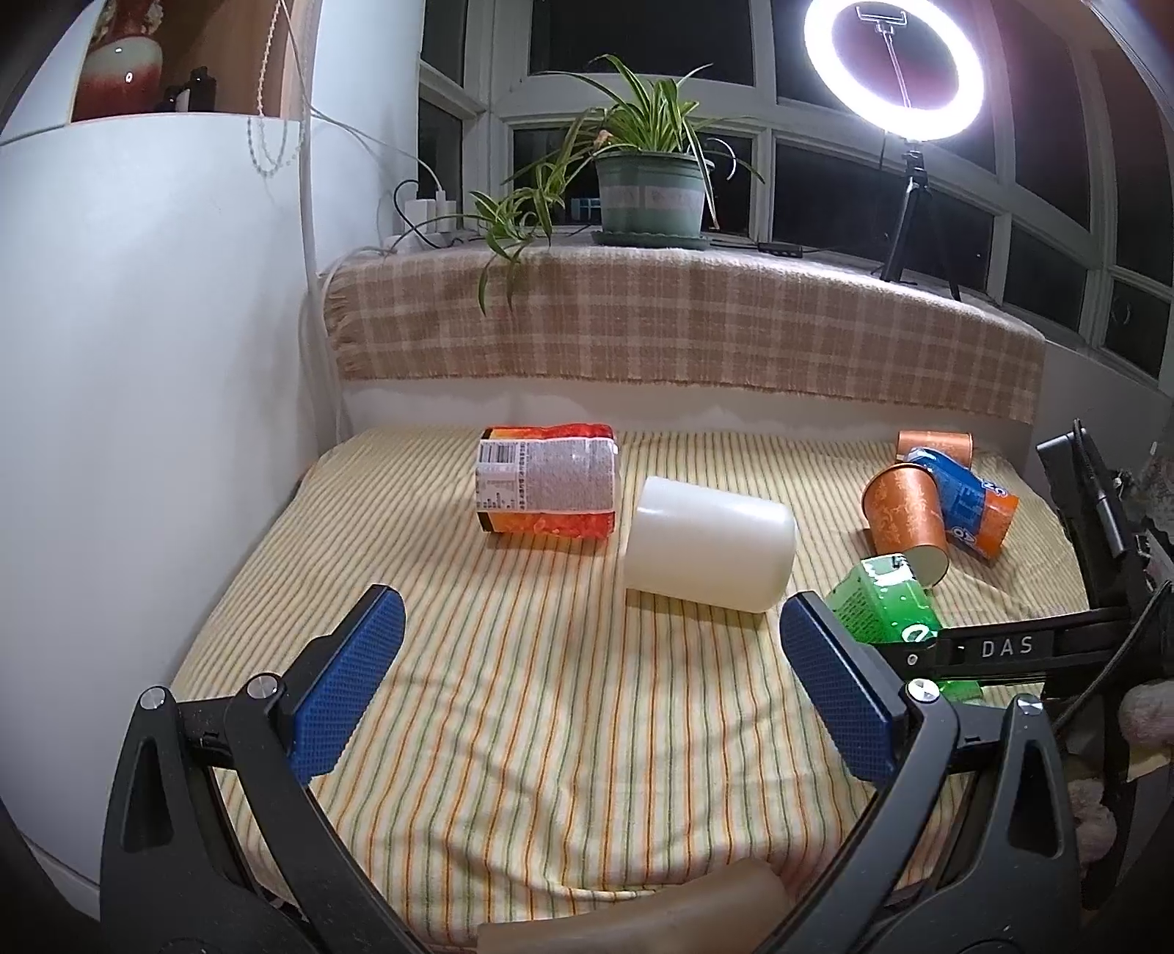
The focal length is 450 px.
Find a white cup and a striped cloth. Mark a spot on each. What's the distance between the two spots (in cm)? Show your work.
White cup: at (703, 544), depth ≈ 24.2 cm
Striped cloth: at (731, 319), depth ≈ 41.4 cm
Offset in the image plane ≈ 20.3 cm
Depth offset = 41.4 − 24.2 = 17.2 cm
Distance = √(offset in the image plane² + depth offset²) = √(20.3² + 17.2²) = 26.6 cm
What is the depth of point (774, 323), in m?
0.410
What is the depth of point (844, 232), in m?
0.991
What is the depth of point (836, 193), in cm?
93.5
